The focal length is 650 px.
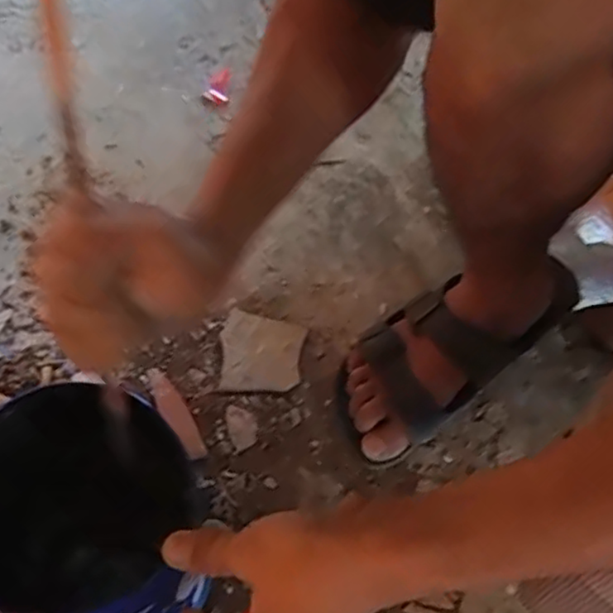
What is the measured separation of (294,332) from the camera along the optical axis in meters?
0.639

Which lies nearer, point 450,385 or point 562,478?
point 562,478

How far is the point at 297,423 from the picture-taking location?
0.583 meters

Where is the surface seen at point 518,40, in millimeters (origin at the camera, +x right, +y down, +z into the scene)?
(76, -96, 250)

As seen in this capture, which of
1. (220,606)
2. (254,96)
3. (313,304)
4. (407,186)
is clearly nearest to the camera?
(254,96)

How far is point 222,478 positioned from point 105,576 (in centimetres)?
12.1

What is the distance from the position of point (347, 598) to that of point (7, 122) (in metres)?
0.706

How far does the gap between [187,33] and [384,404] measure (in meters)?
0.615

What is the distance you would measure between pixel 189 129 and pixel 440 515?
0.619m

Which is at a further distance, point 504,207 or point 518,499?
point 504,207

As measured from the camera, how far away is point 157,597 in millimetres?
456

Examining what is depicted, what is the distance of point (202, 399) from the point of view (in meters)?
0.579

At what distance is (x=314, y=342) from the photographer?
25.07 inches

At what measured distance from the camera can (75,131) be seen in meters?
0.769

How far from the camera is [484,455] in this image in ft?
1.876

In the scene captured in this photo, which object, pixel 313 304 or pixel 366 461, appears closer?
pixel 366 461

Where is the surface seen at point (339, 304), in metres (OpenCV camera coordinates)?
(0.033, -0.001, 0.665)

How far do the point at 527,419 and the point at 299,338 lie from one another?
220 mm

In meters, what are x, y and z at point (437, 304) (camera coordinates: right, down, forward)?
(0.114, 0.000, 0.581)

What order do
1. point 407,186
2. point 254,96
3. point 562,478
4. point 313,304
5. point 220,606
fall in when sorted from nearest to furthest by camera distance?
point 562,478 → point 254,96 → point 220,606 → point 313,304 → point 407,186

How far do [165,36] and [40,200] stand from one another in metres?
0.330

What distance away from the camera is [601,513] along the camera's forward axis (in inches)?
11.00

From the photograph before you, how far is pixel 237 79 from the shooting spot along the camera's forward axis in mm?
852
